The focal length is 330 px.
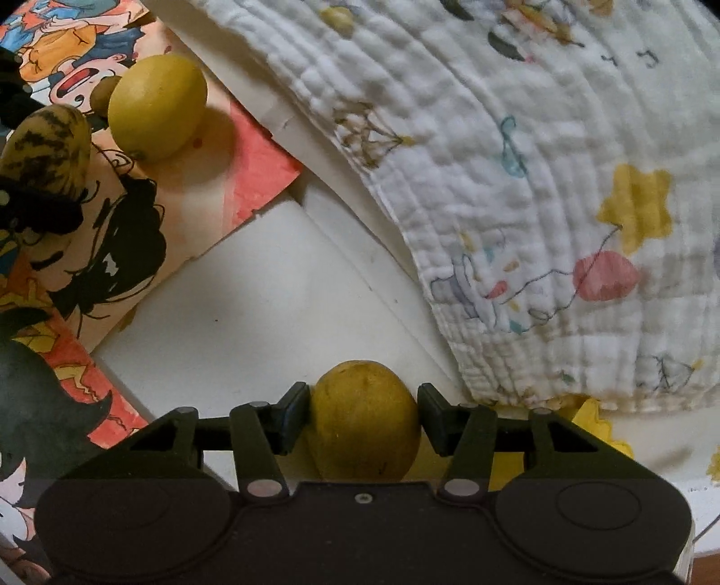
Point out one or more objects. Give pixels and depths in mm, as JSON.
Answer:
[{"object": "bare white sheet", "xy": [252, 324], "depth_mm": 163}, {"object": "dull yellow fruit", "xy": [363, 421], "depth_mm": 128}]

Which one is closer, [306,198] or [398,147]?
[398,147]

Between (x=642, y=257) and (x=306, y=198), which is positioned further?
(x=306, y=198)

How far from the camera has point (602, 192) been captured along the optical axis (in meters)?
0.084

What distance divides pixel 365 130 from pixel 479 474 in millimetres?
123

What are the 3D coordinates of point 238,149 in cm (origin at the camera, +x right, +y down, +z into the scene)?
(-7.5, -9.6, 17.4)

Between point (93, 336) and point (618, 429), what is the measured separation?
0.301m

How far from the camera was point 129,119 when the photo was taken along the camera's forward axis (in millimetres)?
111

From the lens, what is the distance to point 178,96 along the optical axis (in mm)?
119

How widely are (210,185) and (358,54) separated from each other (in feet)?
0.364

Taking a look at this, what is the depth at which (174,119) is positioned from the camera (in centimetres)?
12.4

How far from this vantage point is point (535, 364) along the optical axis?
0.145m

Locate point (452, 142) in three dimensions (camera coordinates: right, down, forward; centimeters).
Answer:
(3.1, -5.9, 10.6)

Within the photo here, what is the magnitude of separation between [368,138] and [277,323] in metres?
0.101

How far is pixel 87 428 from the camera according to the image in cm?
10.0

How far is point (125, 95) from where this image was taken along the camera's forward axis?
0.105m

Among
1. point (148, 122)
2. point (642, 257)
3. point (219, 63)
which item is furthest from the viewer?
point (219, 63)

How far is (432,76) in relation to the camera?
0.308 ft
